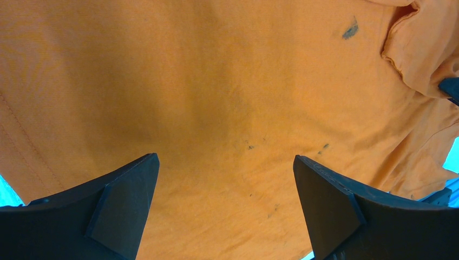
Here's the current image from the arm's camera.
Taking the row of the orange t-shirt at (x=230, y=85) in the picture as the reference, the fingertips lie below it.
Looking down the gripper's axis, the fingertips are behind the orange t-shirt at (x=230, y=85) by 5.7 cm.
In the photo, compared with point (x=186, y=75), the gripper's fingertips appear lower.
